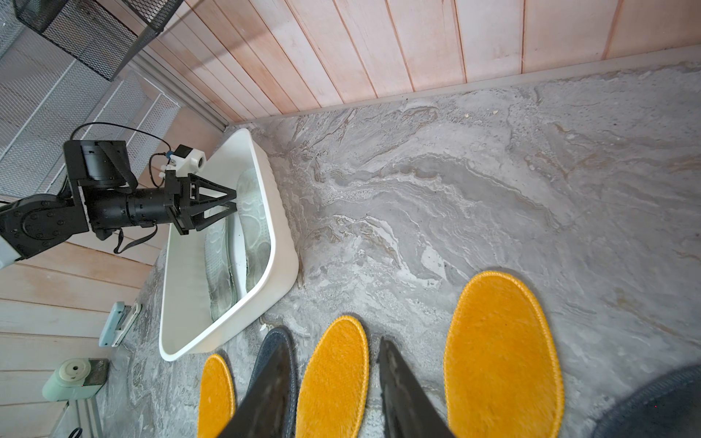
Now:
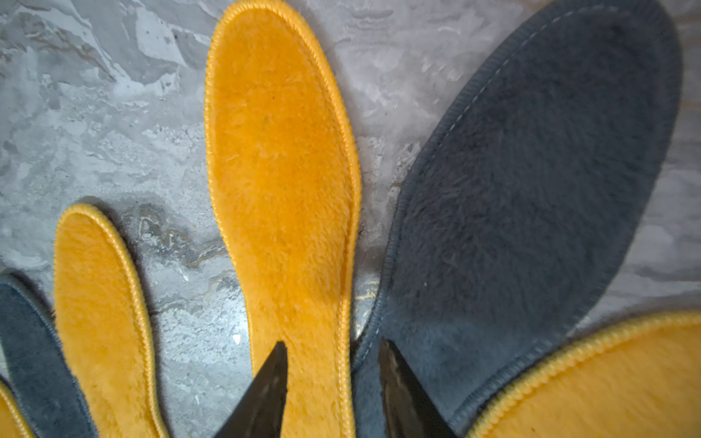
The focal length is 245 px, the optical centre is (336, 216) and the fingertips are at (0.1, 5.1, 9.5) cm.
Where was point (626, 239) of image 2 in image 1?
out of view
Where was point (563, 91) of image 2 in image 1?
out of view
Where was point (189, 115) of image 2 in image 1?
[439, 303]
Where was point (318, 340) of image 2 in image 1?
out of view
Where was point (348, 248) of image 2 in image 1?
out of view
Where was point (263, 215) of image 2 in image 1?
[481, 386]
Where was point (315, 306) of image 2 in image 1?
out of view
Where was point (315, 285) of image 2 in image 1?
out of view
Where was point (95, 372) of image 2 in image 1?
[314, 424]
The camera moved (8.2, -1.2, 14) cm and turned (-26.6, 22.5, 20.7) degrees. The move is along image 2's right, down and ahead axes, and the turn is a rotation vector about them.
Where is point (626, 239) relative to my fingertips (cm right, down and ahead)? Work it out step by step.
Same point in image 1: out of view, so can't triangulate
Estimated depth ≈ 9.2 cm
Right of the camera = (x − centre x) × depth / focal length = (626 − 336) × 9.2 / 245 = 10.9 cm
Down from the camera = (y − centre y) × depth / focal length = (239 − 216) × 9.2 / 245 = 0.9 cm
From the fingertips = (right, down, depth) − fingertips = (10.9, 0.9, 9.2) − (0.1, 5.1, 9.5) = (10.8, -4.2, -0.3) cm
Between the fingers? no
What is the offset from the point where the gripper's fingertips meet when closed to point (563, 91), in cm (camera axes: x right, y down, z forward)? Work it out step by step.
Same point in image 1: out of view, so can't triangulate
Estimated depth ≈ 8.8 cm
Right of the camera ≈ 8.2 cm
Down from the camera ≈ -4.2 cm
From the fingertips = (right, down, depth) − fingertips = (8.2, -4.2, 8.8) − (0.1, 5.1, 9.5) = (8.1, -9.3, -0.7) cm
Between the fingers? no
